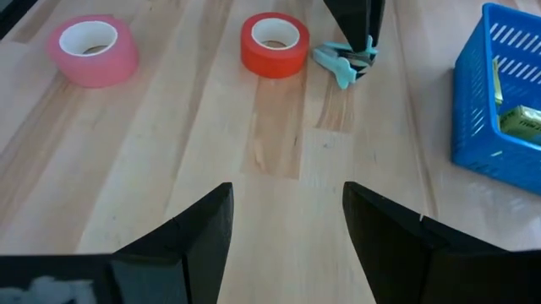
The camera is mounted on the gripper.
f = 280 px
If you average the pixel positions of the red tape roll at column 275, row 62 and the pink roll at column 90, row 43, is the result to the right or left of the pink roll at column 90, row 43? right
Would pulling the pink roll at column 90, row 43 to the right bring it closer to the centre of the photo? yes
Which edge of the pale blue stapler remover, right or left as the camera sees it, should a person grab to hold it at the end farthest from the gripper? right
